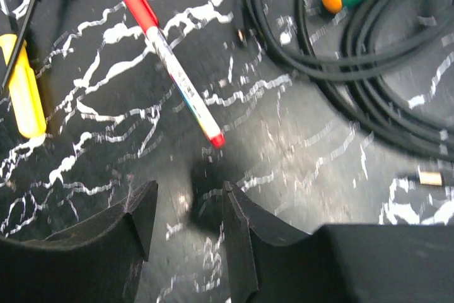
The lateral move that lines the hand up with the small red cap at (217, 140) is 0.8 inches right.
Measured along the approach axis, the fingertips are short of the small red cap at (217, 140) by 1.9 inches.
